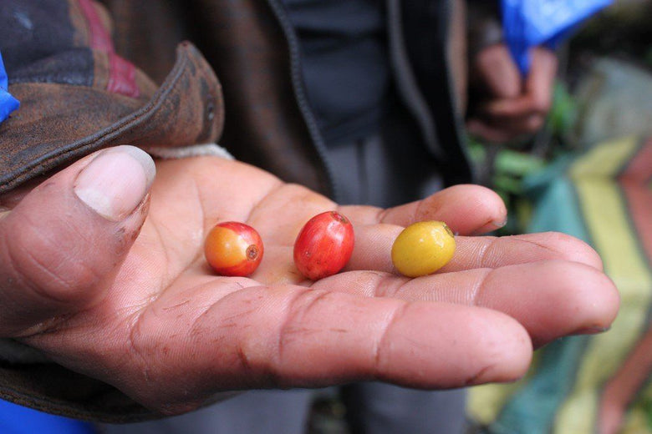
In this image, the depth of the coffee cherry near (323, 245) is roughly 6 inches.
The camera depth at the yellow coffee cherry near (423, 248) is 6 inches.
Judging by eye, the spot at pixel (377, 286) is 6 inches from the camera.
